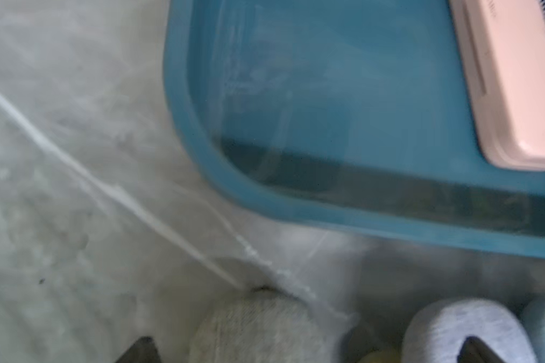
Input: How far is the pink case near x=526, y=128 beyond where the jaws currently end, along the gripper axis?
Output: 15.3 centimeters.
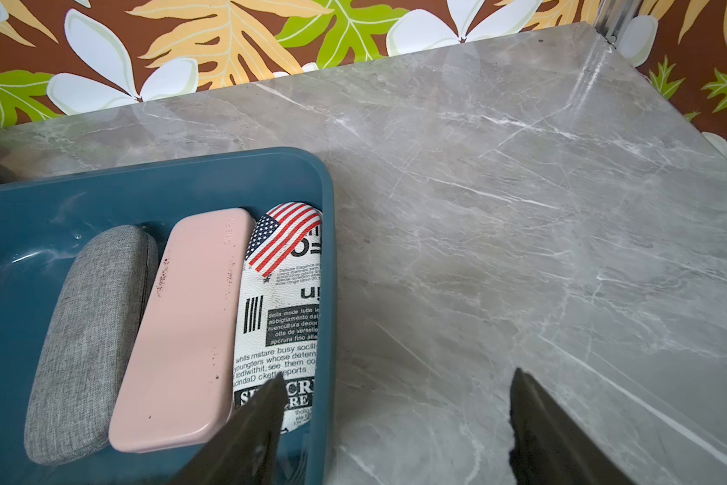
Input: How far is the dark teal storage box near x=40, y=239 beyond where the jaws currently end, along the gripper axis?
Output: 18.0 centimeters.
